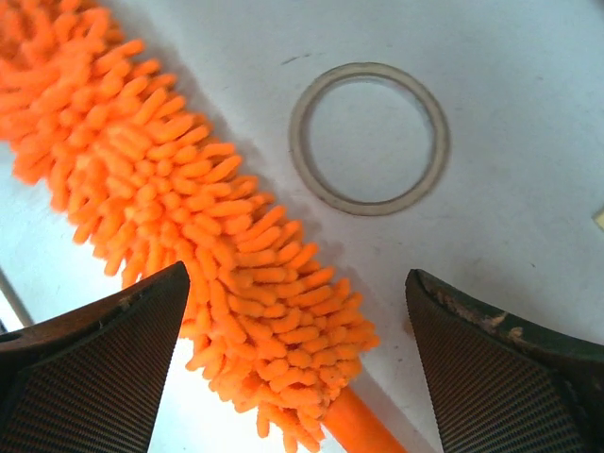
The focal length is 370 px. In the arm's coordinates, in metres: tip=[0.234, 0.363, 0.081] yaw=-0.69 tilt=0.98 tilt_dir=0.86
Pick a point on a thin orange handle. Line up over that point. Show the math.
Thin orange handle: at (349, 420)
Going straight down, the gripper lands at: (296, 272)
Error right in the picture ~ 0.029 m
Error up in the picture ~ -0.075 m
Picture right, in the arm's axes = (cos(yaw), sin(yaw)) = (cos(-0.69), sin(-0.69)) = (0.771, -0.637)
Picture up, in the arm's axes = (-sin(yaw), cos(yaw)) = (0.637, 0.771)
Move = error right * picture right + error up * picture up = 0.029 * (0.771, -0.637) + (-0.075) * (0.637, 0.771) = (-0.025, -0.076) m
Goal = tip + move = (0.234, 0.363) + (-0.025, -0.076) = (0.209, 0.287) m
Length of the move = sqrt((-0.025)**2 + (-0.076)**2) = 0.080 m
Already lined up (within 0.02 m)? 0.080 >= 0.02, so no
